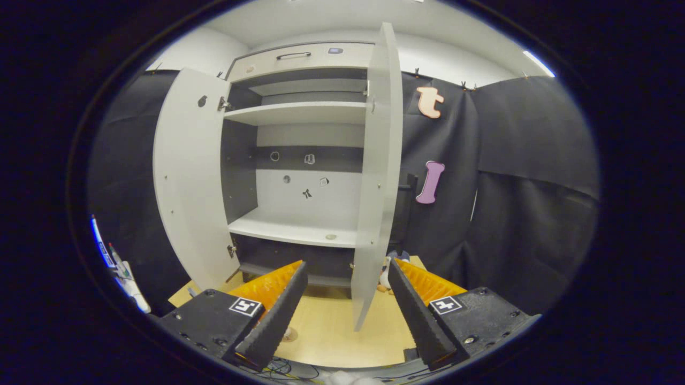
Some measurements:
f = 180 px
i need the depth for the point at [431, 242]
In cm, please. 102.3cm, roughly.
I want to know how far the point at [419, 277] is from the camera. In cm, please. About 10.7cm.
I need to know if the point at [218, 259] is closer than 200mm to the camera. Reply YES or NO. NO
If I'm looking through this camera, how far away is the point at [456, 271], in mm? Estimated at 1019mm.
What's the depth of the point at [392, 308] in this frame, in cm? Its depth is about 58.1cm.
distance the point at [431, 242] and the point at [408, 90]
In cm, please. approx 115.5cm
